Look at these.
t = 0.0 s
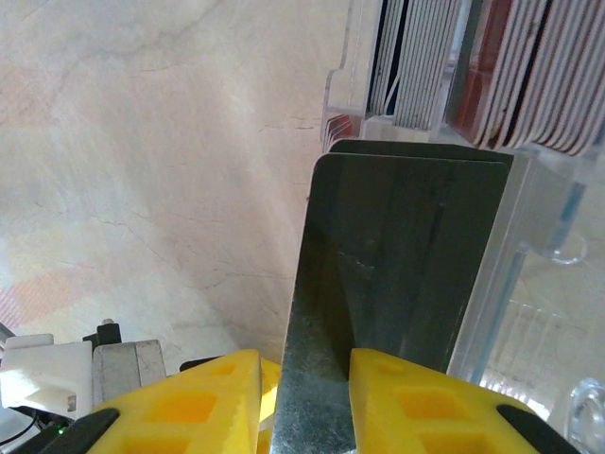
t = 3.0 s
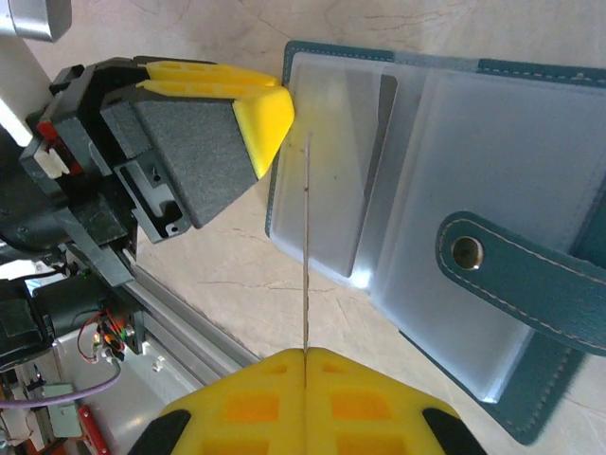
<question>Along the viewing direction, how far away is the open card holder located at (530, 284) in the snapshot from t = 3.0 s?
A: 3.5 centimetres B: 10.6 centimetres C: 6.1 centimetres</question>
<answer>B: 10.6 centimetres</answer>
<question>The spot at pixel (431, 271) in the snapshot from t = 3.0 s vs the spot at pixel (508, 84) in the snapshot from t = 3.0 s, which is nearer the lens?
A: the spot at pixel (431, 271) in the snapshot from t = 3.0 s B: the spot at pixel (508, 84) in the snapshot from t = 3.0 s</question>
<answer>B: the spot at pixel (508, 84) in the snapshot from t = 3.0 s</answer>
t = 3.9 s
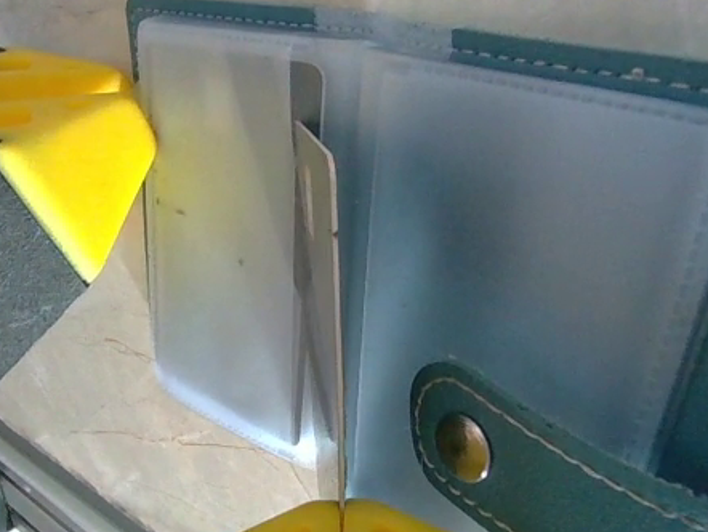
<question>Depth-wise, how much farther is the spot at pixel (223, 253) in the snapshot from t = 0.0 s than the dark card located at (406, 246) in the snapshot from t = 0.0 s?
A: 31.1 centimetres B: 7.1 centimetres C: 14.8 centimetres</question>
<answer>C: 14.8 centimetres</answer>
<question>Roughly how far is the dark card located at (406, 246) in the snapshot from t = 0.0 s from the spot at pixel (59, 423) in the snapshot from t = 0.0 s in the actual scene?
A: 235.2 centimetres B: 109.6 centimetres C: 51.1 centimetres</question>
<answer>C: 51.1 centimetres</answer>
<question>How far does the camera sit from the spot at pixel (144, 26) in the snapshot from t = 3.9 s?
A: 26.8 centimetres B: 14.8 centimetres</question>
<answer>B: 14.8 centimetres</answer>
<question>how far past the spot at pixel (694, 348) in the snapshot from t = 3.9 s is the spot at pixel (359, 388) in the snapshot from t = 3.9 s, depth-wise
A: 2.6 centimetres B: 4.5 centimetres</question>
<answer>B: 4.5 centimetres</answer>
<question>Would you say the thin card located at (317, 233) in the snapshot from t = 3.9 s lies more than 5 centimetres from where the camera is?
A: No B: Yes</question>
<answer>B: Yes</answer>
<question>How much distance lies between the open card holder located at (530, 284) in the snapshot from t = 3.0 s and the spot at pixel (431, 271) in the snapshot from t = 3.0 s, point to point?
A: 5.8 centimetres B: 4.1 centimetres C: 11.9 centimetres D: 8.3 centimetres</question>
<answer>B: 4.1 centimetres</answer>
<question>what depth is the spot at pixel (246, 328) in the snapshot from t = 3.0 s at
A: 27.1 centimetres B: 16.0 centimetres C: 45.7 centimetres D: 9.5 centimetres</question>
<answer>A: 27.1 centimetres</answer>
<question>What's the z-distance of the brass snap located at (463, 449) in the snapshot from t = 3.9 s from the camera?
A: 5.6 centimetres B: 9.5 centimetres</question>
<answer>B: 9.5 centimetres</answer>
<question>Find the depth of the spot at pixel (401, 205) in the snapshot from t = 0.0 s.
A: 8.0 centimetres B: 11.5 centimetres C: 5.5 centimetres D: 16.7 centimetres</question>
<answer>A: 8.0 centimetres</answer>
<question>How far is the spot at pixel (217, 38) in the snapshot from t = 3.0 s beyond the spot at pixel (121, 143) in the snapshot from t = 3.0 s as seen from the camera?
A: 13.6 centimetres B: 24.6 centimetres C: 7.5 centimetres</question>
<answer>C: 7.5 centimetres</answer>
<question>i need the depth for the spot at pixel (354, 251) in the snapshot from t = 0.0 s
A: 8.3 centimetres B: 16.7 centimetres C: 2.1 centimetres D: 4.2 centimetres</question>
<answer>A: 8.3 centimetres</answer>
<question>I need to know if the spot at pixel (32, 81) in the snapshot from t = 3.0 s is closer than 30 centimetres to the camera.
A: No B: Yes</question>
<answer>B: Yes</answer>
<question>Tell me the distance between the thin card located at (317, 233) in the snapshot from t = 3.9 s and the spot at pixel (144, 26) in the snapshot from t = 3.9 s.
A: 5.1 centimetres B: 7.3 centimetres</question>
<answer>B: 7.3 centimetres</answer>
